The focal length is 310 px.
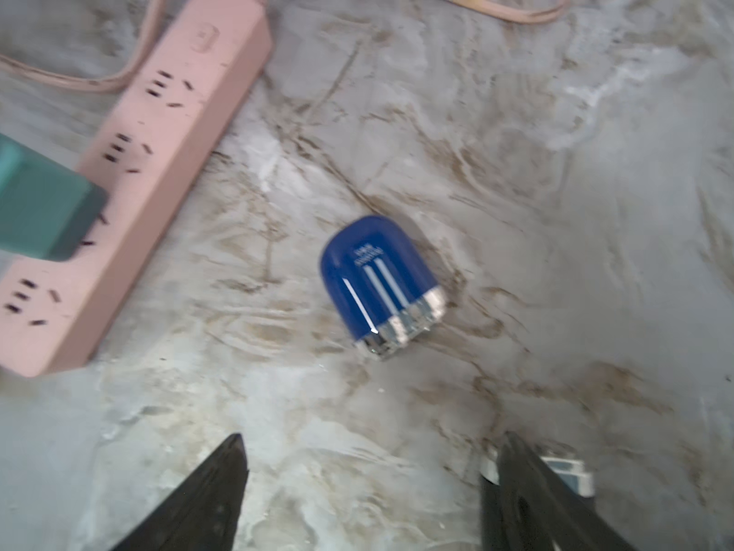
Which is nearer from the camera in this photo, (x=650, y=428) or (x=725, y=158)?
(x=650, y=428)

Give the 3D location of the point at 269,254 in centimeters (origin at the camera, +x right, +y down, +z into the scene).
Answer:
(-6.0, -1.2, 19.3)

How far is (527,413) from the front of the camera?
18.5cm

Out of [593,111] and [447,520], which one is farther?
[593,111]

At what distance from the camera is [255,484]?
0.565 ft

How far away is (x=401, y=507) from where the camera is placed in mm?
174

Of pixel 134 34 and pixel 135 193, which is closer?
pixel 135 193

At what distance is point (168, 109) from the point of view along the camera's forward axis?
175 mm

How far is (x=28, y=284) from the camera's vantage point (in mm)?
158

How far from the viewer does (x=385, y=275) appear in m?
0.161

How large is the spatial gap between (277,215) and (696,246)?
0.284 meters

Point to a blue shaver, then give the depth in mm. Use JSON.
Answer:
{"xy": [380, 286], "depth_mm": 160}

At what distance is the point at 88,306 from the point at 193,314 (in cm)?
4.8

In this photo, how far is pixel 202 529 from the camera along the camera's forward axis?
7.3 cm

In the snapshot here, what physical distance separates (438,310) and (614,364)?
0.420 feet

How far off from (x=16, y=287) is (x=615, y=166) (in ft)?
1.197

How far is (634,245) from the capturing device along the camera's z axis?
0.205 m

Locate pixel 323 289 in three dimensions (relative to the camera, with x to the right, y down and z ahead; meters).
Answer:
(-0.027, 0.008, 0.191)

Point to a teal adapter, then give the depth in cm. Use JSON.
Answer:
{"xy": [19, 200], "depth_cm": 12.9}
